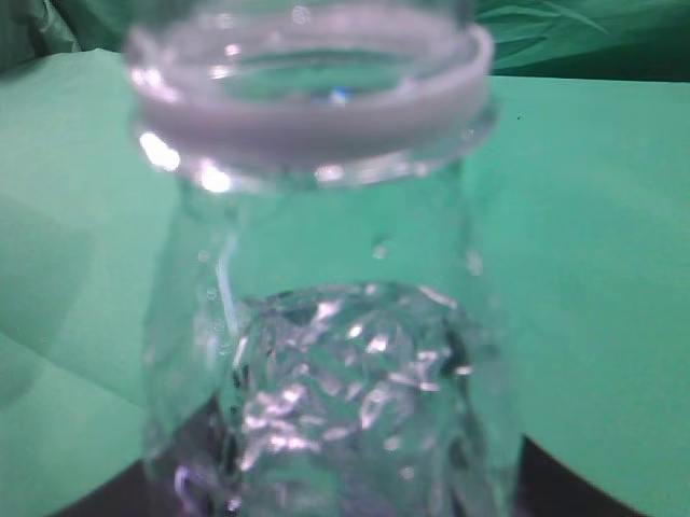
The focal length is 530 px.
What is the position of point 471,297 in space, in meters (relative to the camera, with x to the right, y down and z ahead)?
(0.058, 0.027, 0.246)

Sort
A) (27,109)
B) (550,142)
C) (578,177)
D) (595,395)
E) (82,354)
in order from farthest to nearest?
(27,109), (550,142), (578,177), (82,354), (595,395)

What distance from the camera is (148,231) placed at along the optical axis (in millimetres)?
339

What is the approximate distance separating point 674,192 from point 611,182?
1.17 inches

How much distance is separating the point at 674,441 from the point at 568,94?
0.27 meters

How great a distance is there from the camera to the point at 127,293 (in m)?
0.29

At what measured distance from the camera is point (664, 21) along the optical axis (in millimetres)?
367

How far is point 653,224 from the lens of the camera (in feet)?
0.84

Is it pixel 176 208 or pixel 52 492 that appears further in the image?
pixel 176 208

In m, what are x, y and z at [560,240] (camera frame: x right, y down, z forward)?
(0.105, 0.001, 0.262)

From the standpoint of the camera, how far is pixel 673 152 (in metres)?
0.29

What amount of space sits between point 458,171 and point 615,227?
0.10 metres

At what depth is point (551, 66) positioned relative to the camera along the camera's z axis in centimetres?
42.3

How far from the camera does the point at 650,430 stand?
0.18 meters

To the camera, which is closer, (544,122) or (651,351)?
(651,351)

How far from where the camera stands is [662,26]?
369mm

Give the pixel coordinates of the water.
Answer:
(346, 376)

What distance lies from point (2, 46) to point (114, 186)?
501 mm
